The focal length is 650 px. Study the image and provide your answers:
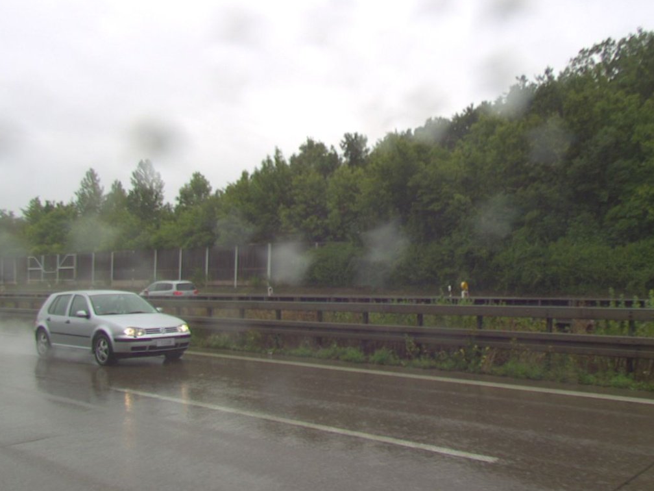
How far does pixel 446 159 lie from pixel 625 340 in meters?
41.8

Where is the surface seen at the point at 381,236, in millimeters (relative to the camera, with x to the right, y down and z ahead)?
(3938, -619, 46267)

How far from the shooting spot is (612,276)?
1326 inches

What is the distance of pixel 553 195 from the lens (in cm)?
3896

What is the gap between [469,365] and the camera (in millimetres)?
10973

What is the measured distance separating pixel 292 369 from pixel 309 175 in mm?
50293

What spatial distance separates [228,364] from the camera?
1513 cm

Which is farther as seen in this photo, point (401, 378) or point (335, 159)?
point (335, 159)

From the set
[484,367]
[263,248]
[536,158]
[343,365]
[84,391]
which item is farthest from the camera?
[263,248]

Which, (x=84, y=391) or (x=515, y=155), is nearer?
(x=84, y=391)

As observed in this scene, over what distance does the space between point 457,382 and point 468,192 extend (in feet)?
115

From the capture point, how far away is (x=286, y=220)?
167 feet

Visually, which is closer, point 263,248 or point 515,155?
point 515,155

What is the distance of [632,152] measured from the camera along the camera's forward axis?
3604cm

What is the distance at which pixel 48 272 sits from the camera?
257 feet

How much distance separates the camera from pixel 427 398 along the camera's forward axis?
1161 centimetres

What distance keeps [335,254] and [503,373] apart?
3755 centimetres

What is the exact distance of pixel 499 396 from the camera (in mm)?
9833

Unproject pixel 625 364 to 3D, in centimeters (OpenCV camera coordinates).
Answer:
(444, 171, 943)

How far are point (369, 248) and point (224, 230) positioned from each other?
49.9ft

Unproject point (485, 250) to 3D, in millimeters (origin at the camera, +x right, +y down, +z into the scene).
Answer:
(9624, 310, 38958)

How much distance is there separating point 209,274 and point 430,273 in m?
23.4

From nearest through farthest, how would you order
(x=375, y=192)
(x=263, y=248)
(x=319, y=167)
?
(x=375, y=192), (x=263, y=248), (x=319, y=167)
